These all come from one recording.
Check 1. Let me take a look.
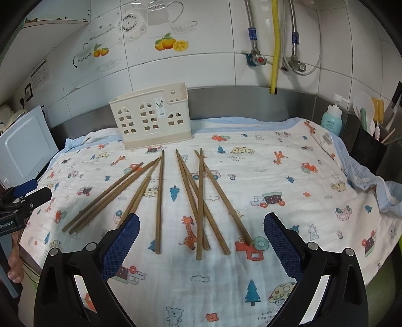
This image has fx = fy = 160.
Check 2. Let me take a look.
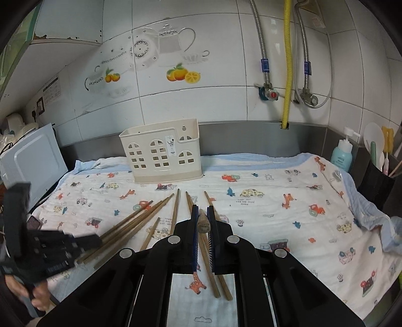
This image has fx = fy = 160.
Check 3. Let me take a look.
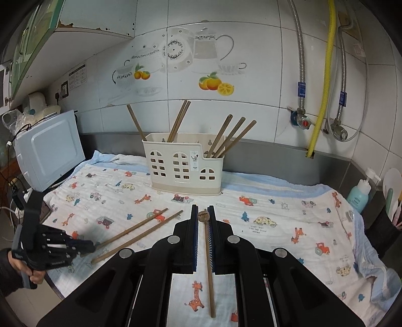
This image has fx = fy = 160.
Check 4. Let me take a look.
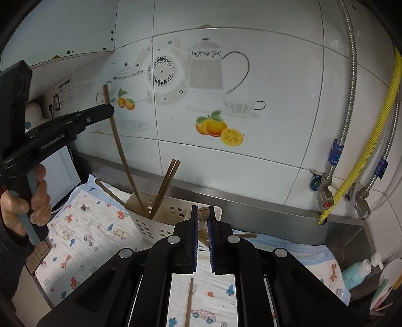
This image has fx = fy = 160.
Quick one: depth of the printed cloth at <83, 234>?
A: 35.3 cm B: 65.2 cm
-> A: 35.3 cm
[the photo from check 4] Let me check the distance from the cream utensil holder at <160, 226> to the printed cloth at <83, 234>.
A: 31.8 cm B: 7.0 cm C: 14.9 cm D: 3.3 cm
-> A: 31.8 cm
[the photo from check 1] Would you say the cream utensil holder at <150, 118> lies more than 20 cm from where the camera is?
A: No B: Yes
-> B: Yes
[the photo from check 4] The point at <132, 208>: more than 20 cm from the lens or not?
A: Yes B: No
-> A: Yes
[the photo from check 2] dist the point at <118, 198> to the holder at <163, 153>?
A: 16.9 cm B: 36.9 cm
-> A: 16.9 cm
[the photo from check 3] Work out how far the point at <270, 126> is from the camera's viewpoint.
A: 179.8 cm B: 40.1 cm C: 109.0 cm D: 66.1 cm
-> B: 40.1 cm
